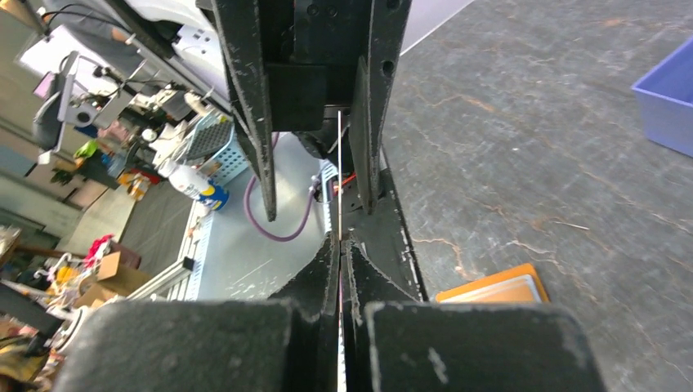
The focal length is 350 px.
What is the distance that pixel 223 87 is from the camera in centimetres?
79.3

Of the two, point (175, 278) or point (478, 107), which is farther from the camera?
point (175, 278)

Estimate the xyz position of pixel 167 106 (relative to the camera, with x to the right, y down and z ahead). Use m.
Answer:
(-0.610, -0.313, 1.213)

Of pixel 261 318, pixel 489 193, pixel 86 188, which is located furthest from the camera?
pixel 86 188

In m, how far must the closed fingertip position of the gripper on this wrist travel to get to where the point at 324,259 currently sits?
0.04

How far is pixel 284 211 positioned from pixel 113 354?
64.8 cm

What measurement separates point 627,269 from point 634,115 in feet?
0.55

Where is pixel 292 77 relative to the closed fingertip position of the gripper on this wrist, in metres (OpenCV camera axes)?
(-0.029, -0.088, 0.062)

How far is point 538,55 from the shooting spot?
0.48 meters

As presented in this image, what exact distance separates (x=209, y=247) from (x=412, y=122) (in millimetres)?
523

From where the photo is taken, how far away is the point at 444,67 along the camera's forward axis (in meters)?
0.60

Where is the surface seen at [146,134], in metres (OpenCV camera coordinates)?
(-0.726, -0.231, 1.288)

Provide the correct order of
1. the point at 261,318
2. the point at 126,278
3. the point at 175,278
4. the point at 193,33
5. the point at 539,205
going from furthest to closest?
the point at 126,278
the point at 175,278
the point at 193,33
the point at 539,205
the point at 261,318

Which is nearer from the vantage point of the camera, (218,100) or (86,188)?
(218,100)

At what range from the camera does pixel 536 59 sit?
478 millimetres

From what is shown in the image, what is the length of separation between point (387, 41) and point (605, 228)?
0.903ft

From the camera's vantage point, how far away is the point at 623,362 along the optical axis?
265 mm

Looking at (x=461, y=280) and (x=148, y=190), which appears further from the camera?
(x=148, y=190)

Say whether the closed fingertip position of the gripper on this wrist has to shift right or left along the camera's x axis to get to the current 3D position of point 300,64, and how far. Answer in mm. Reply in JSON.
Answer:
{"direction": "left", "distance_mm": 25}

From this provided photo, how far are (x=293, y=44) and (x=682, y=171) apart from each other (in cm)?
34.5

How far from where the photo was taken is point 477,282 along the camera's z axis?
359 mm

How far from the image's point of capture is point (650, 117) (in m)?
0.30

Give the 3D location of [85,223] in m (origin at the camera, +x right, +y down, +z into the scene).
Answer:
(-3.077, 0.311, 4.156)

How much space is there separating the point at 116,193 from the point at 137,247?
1.49m

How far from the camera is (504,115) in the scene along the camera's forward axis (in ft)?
1.51

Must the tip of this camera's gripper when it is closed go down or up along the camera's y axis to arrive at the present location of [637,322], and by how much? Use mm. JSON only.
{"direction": "down", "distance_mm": 80}

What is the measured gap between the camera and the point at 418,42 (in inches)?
27.42
